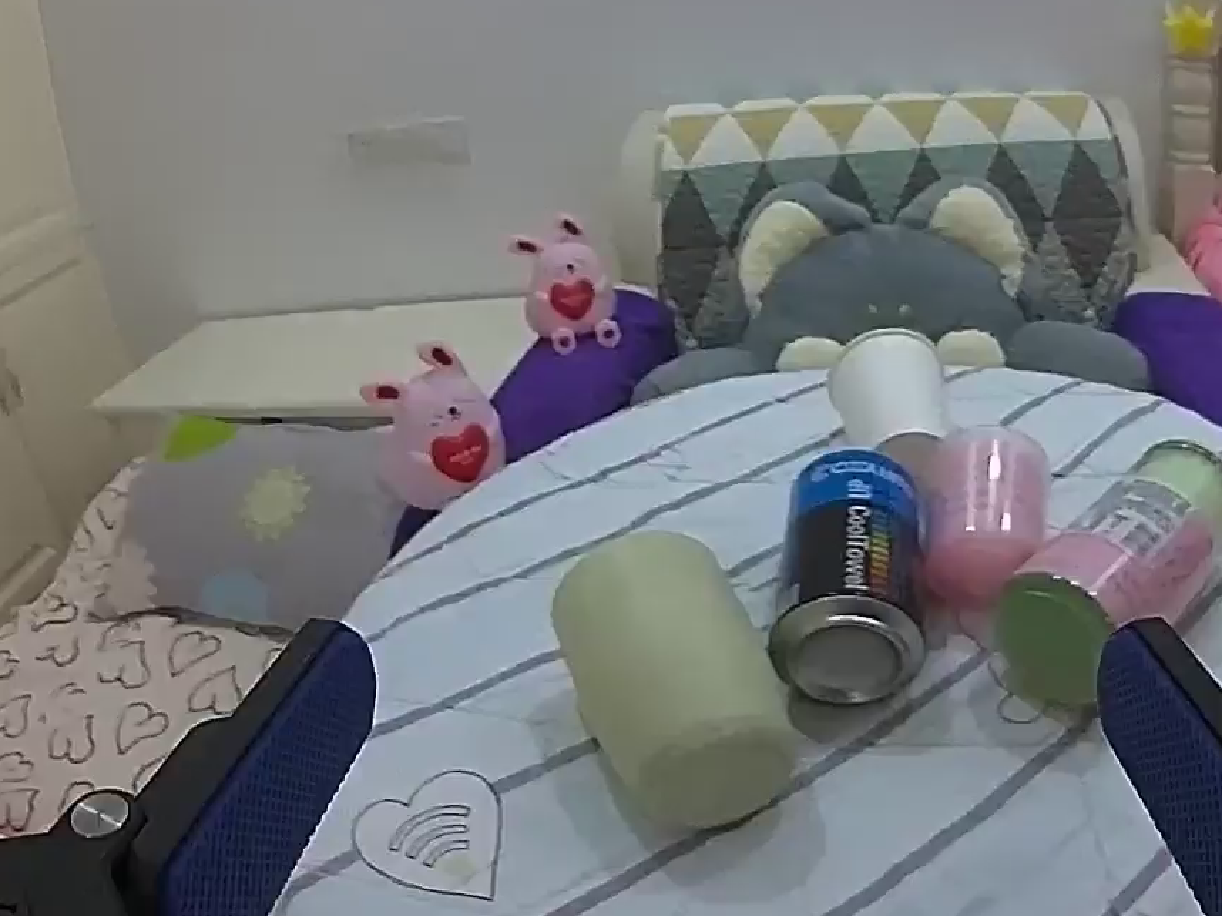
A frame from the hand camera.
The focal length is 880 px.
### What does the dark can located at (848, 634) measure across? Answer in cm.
5.6 centimeters

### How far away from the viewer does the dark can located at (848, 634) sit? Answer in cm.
32.9 centimeters

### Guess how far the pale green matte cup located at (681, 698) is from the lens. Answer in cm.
28.8 centimeters

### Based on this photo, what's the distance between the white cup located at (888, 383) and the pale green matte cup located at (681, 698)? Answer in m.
0.248 meters

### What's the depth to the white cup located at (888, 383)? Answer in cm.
48.6 centimeters

